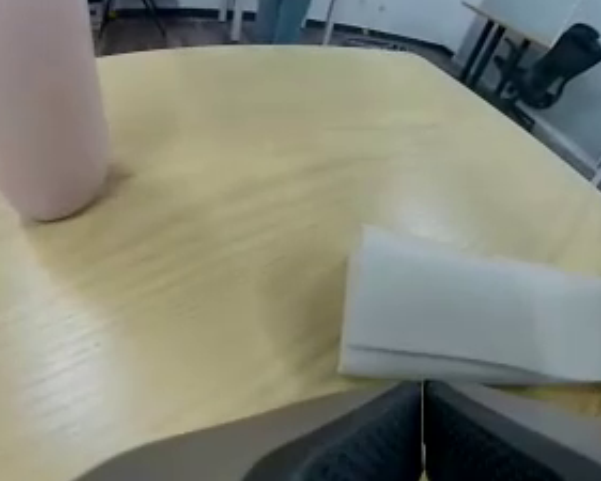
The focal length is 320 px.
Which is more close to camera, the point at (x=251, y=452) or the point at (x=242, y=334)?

The point at (x=251, y=452).

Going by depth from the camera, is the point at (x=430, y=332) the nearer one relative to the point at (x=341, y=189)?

Yes.

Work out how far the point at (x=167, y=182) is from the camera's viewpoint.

~179 millimeters.

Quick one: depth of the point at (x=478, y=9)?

~1999 millimeters.

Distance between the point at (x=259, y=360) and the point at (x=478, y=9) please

~3015 millimeters.

